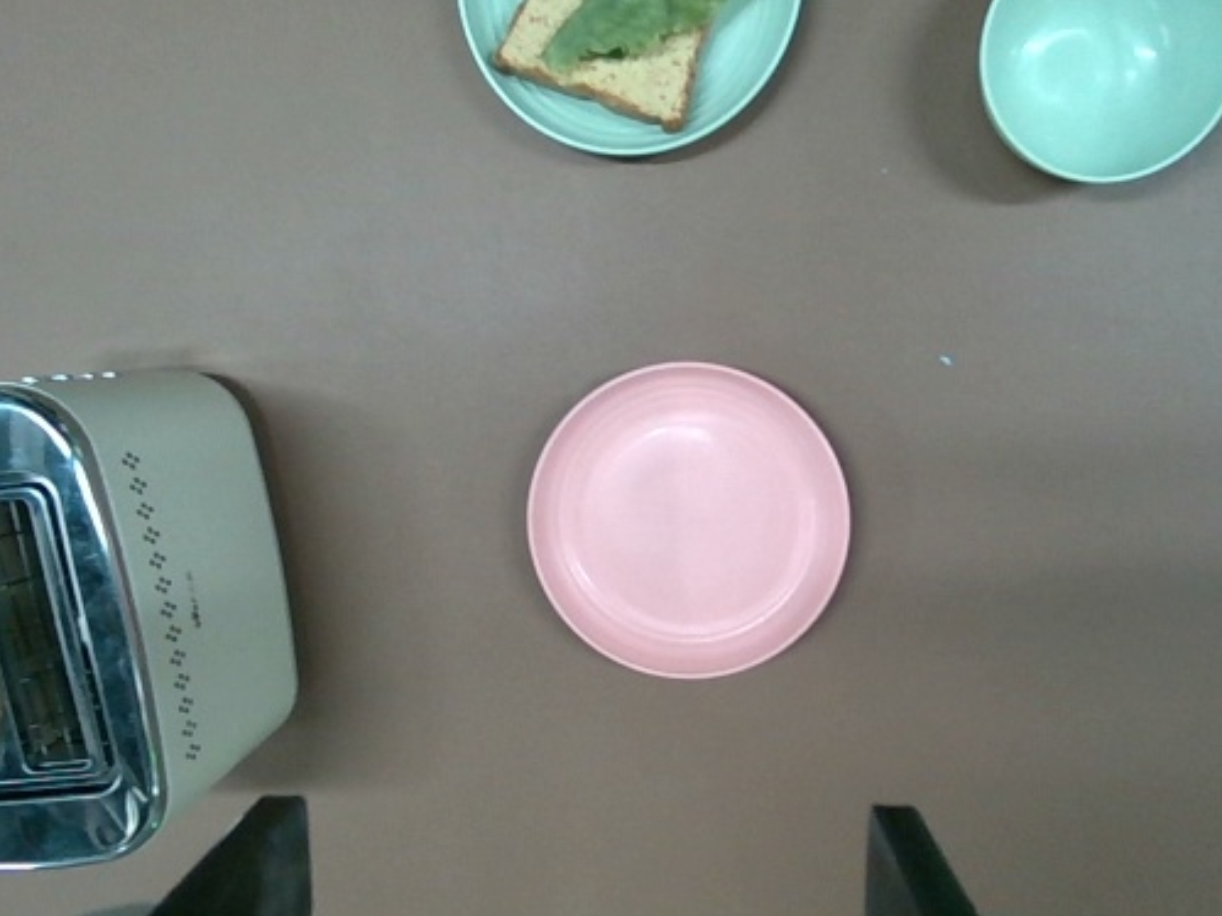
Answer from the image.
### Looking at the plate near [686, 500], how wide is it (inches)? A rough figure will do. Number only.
8

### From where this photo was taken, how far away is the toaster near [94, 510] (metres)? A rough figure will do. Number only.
0.46

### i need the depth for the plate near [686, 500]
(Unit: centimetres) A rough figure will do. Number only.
61

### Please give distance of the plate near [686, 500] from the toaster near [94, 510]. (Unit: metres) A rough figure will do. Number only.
0.33

